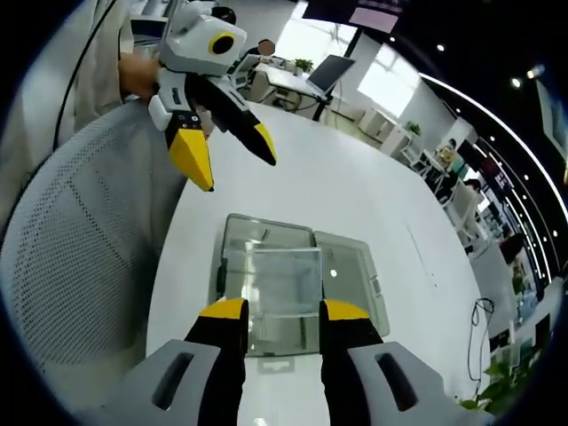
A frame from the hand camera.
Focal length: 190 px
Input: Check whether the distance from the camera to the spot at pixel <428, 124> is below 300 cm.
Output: No
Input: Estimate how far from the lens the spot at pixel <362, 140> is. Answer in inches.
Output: 134.1 in
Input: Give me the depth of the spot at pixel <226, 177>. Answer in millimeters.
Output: 328 mm
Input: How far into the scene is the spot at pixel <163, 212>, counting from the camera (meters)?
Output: 0.251 m
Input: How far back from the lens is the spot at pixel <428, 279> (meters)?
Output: 0.360 m
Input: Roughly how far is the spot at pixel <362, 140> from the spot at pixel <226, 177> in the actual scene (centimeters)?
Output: 383.0 cm
